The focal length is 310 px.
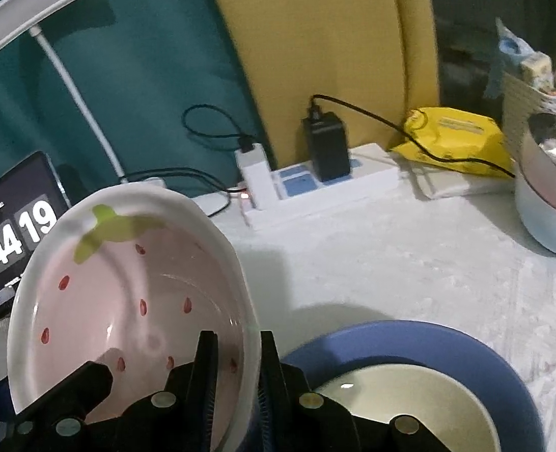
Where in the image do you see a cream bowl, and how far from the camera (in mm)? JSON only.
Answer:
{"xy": [450, 418], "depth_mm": 121}

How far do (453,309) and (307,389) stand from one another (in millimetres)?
200

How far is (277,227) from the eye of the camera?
0.35 metres

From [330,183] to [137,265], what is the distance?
25.1 centimetres

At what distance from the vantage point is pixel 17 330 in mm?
97

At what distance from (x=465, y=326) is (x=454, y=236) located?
100 mm

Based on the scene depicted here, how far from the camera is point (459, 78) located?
21.97 inches

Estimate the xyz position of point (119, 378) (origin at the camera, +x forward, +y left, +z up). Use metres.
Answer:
(0.125, 0.076, -0.074)

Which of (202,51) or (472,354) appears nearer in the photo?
(472,354)

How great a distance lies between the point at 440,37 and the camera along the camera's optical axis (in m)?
0.51

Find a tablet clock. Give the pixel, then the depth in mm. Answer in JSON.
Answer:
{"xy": [4, 240], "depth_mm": 308}

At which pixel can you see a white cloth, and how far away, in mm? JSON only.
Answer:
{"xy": [417, 270], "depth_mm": 265}

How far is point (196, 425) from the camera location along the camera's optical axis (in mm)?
66

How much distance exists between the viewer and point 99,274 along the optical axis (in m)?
0.13

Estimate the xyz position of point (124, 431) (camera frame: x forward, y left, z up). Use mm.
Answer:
(57, 36, -49)

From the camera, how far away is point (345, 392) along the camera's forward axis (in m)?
0.14

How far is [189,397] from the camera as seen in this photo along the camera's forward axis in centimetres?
7.6

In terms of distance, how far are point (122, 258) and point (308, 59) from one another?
0.905 ft

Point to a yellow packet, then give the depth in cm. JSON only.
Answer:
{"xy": [452, 133], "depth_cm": 30.2}

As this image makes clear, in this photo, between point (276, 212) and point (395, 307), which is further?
point (276, 212)

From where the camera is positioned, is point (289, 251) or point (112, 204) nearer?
point (112, 204)
